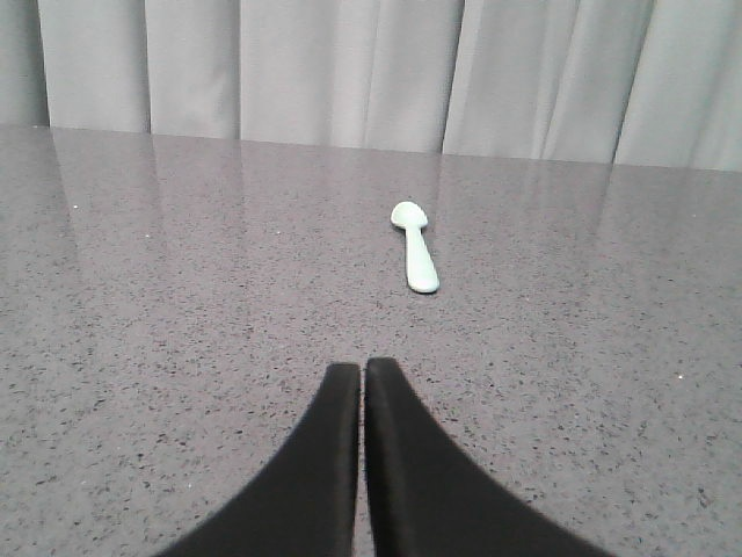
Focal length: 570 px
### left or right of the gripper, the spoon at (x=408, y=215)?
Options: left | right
right

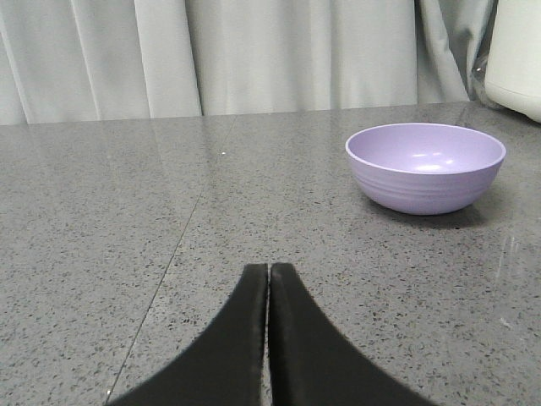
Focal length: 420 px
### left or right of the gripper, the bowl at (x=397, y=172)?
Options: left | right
right

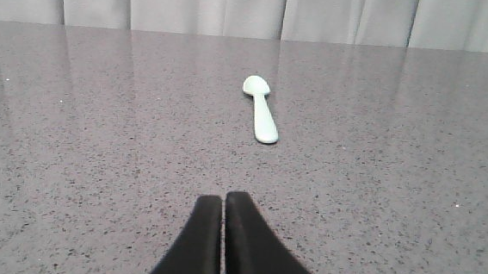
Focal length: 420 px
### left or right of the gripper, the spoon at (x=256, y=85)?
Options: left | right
right

